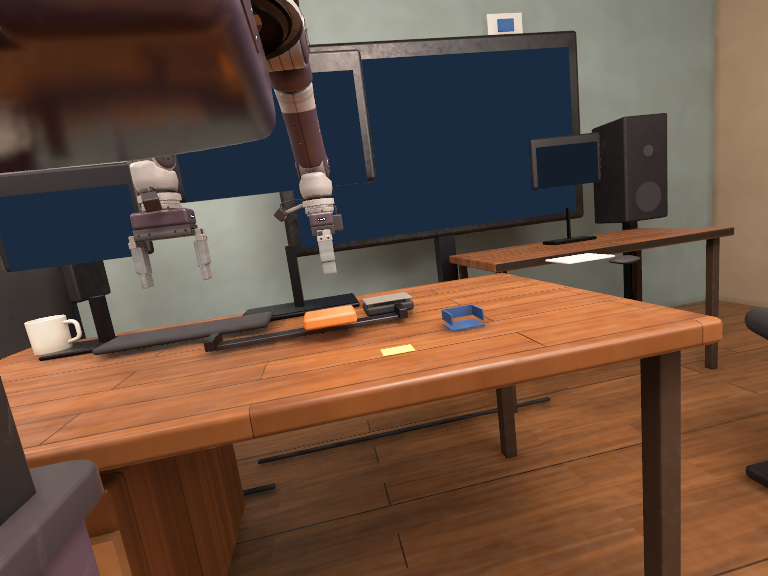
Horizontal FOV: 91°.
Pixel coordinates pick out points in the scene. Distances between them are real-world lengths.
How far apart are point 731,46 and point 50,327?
4.430 meters

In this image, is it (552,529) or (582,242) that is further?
(582,242)

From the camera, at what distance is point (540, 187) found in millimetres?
2067

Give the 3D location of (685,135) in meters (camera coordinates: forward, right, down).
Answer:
(3.034, 2.422, -1.225)

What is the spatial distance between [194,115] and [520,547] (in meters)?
1.359

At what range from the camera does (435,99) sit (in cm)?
211.5

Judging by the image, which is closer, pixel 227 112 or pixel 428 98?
pixel 227 112

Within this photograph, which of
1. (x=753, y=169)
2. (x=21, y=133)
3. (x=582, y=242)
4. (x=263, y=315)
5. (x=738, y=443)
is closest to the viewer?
(x=21, y=133)

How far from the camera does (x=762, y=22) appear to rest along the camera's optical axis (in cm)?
264.8

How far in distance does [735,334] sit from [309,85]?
10.179 feet

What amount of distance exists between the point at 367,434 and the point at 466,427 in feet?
1.578

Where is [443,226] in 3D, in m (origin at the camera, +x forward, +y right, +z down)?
(2.226, 0.351, -0.362)

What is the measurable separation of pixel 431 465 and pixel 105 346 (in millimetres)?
1232

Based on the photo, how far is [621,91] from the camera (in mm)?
2885

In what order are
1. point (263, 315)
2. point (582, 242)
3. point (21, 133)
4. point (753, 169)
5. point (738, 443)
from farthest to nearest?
point (753, 169) → point (582, 242) → point (738, 443) → point (263, 315) → point (21, 133)

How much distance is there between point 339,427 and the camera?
1.957 m

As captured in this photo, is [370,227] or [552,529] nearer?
[552,529]

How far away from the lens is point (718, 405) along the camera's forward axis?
5.632ft

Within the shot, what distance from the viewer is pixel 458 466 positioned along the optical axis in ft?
5.025

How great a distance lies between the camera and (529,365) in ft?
2.084

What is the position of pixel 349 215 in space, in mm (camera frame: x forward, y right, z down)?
(2121, -194, -407)

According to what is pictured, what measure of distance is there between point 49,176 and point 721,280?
434.0 centimetres

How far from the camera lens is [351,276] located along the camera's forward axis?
8.923 ft
